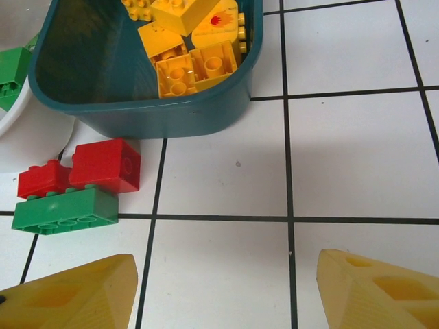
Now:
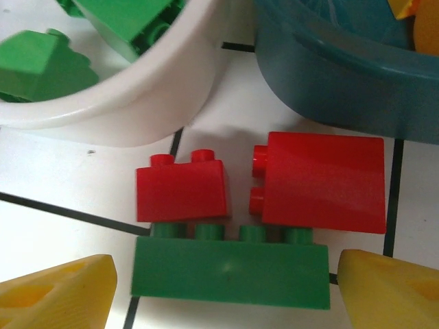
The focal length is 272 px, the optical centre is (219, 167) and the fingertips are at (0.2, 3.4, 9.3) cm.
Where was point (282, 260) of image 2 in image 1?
[76, 197]
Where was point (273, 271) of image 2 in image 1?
[71, 203]
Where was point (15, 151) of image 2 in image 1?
out of view
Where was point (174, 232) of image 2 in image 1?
[35, 198]
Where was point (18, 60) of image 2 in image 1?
out of view
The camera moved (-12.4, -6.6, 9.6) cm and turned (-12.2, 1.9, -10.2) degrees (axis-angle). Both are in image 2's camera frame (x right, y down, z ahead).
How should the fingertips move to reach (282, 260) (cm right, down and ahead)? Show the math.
In image 1: (76, 197)
Lens distortion: small
Corrected for the turn = (76, 197) rotated by (12.2, -1.9, 10.2) degrees = (65, 112)
Shift in x = 65 - 282 = -217 px
Pixels from centre = 65 - 219 = -154 px
Depth = (focal length · move right - pixels from centre · move ahead) / shift = (272 · (-12.4) - (-154) · 9.6) / (-217) = (-3372.8 - (-1478.4)) / (-217) = -1894.4 / (-217) = 8.7 cm
Right of the camera = (x - centre x) · depth / focal length = (282 - 219) · 8.7 / 272 = 2.0 cm
Down from the camera = (y - centre y) · depth / focal length = (260 - 167) · 8.7 / 272 = 3.0 cm
Offset = (right, down, depth) - fingertips = (2.0, 3.0, 8.7) - (0.2, 3.4, 9.3) = (1.8, -0.4, -0.6) cm
Would closing now pinch that exact spot? yes
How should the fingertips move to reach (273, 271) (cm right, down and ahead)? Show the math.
In image 1: (71, 203)
Lens distortion: small
Corrected for the turn = (71, 203) rotated by (12.2, -1.9, 10.2) degrees = (59, 117)
Shift in x = 59 - 273 = -214 px
Pixels from centre = 59 - 219 = -160 px
Depth = (focal length · move right - pixels from centre · move ahead) / shift = (272 · (-12.4) - (-160) · 9.6) / (-214) = (-3372.8 - (-1536)) / (-214) = -1836.8 / (-214) = 8.6 cm
Right of the camera = (x - centre x) · depth / focal length = (273 - 219) · 8.6 / 272 = 1.7 cm
Down from the camera = (y - centre y) · depth / focal length = (271 - 167) · 8.6 / 272 = 3.3 cm
Offset = (right, down, depth) - fingertips = (1.7, 3.3, 8.6) - (0.2, 3.4, 9.3) = (1.5, -0.1, -0.7) cm
Would closing now pinch that exact spot? yes
